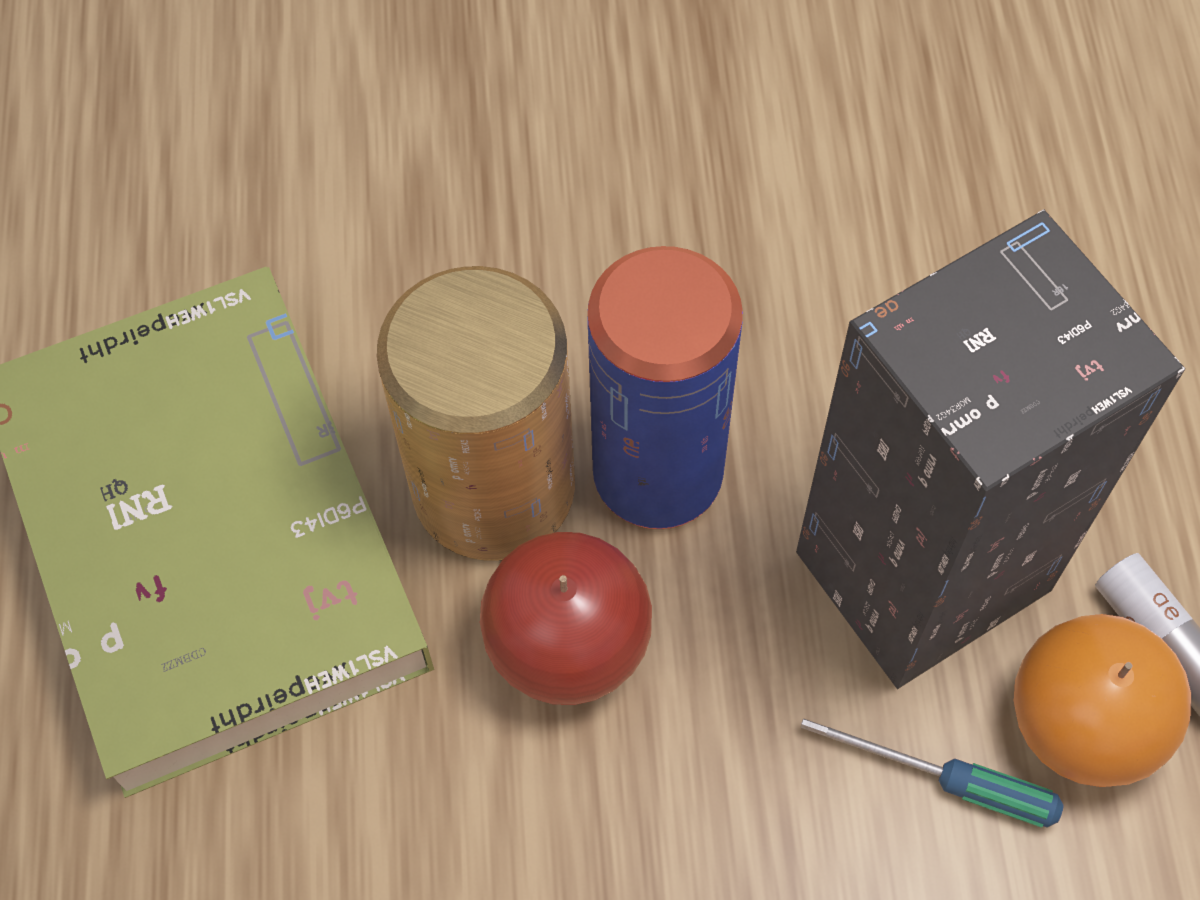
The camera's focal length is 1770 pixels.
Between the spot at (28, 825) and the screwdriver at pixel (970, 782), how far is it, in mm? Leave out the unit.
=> 350
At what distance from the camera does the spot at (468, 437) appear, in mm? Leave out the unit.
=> 602
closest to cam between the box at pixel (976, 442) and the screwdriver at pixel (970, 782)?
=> box
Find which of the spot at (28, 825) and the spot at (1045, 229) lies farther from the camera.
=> spot at (28, 825)
